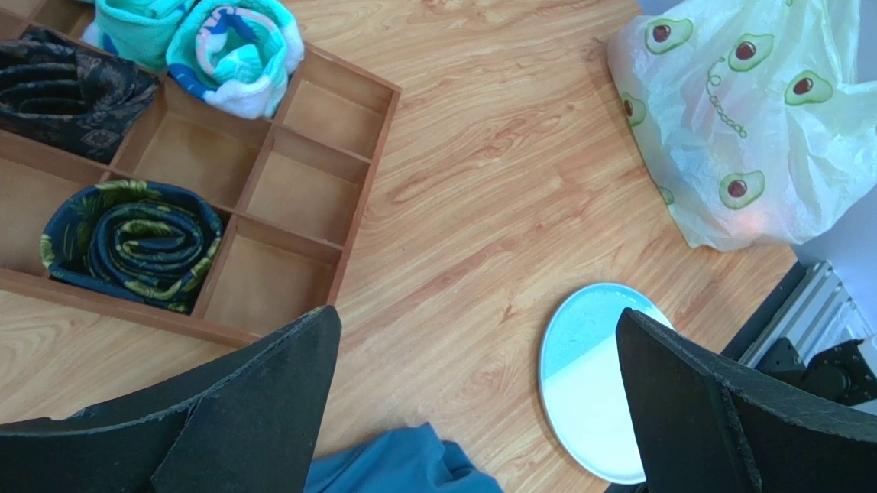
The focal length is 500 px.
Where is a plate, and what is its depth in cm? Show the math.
Location: (580, 374)
Edge pixels: (584, 467), (615, 284)
Size in the image = √((615 − 584)² + (467 − 284)²) = 186 px
Actual size ≈ 20.0 cm
Depth = focal length × actual size / size in the image = 500 × 20.0 / 186 = 53.8 cm
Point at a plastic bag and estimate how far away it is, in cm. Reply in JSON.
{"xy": [769, 138], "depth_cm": 58.3}
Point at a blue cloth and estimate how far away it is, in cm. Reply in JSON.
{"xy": [402, 482], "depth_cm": 36.5}
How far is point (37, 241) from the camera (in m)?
0.34
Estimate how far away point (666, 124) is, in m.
0.62
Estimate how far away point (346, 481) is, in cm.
36.0
